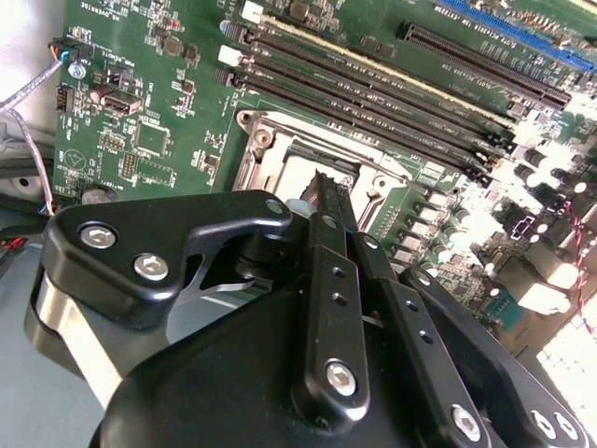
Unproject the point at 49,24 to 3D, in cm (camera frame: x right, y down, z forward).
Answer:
(-12.8, -10.2, 18.9)

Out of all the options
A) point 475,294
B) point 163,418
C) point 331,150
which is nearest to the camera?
point 163,418

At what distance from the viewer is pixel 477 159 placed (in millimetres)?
197

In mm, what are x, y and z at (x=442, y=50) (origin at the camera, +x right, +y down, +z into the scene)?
(68, -80, 172)

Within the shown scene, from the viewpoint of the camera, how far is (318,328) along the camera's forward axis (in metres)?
0.071

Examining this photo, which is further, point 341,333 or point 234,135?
point 234,135

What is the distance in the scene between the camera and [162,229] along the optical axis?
0.082 meters

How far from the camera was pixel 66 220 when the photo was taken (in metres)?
0.071

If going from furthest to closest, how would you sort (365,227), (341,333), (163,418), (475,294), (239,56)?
(475,294)
(365,227)
(239,56)
(341,333)
(163,418)

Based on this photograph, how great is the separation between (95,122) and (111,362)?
17.6 centimetres

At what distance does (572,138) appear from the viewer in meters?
0.198

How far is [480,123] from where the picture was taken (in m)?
0.192

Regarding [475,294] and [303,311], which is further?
[475,294]

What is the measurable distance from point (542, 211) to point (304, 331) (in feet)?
0.682

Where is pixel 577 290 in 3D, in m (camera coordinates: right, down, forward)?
(0.161, 0.040, 0.210)

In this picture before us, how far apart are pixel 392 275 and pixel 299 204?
0.142ft

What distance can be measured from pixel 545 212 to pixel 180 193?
8.55 inches

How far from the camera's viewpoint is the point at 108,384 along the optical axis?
0.064 m

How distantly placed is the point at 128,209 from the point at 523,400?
3.91 inches

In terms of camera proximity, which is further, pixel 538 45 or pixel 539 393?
pixel 538 45

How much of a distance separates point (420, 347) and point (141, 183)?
18.8 cm

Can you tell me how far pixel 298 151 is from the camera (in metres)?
0.200

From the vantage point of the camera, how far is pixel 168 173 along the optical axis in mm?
213
